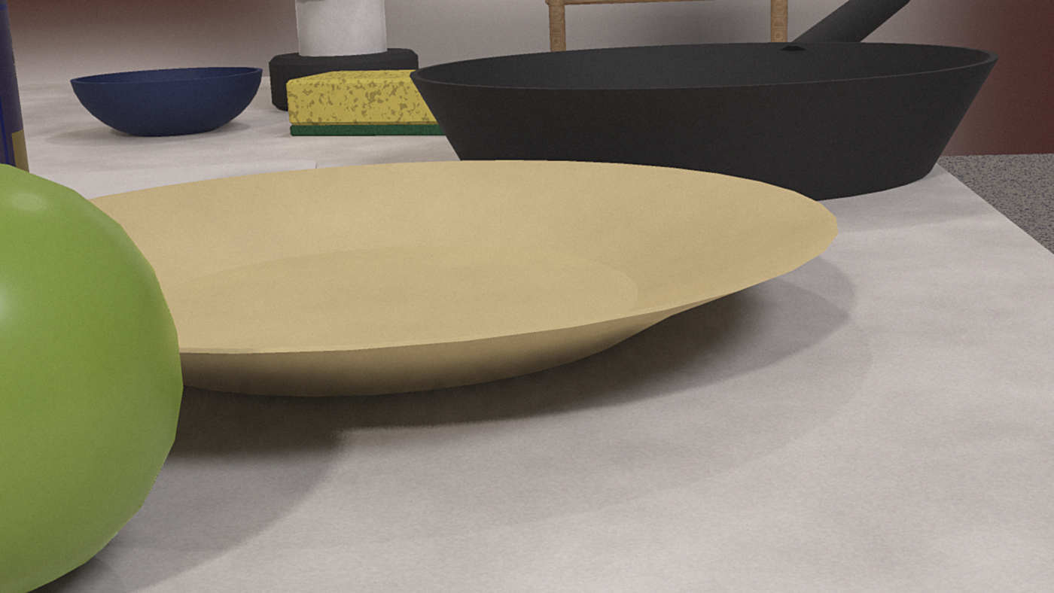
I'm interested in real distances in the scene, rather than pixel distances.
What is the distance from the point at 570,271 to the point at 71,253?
0.648 ft

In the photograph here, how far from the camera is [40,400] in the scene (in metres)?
0.165

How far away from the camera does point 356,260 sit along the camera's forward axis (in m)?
0.382

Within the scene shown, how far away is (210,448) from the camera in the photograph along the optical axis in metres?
0.250

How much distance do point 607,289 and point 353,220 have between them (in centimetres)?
10.9

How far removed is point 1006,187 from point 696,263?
13.495 feet

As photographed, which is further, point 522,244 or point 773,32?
point 773,32

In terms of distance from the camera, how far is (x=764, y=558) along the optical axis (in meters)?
0.194

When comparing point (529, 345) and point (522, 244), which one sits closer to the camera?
point (529, 345)

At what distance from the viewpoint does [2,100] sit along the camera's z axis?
363 mm

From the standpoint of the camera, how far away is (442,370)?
259mm

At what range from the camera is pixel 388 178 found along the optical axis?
0.432m

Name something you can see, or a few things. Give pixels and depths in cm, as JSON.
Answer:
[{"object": "pan", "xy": [723, 122], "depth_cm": 44.6}, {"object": "sponge", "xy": [359, 105], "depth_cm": 71.8}]

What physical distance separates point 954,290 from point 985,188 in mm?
4064

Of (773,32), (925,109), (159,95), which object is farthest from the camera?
(773,32)

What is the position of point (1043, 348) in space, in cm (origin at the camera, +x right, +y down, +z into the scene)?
(11.4, 1.2, 29.0)

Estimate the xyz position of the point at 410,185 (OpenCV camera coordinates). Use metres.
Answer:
(-0.038, -0.036, 0.428)

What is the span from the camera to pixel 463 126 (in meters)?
0.503
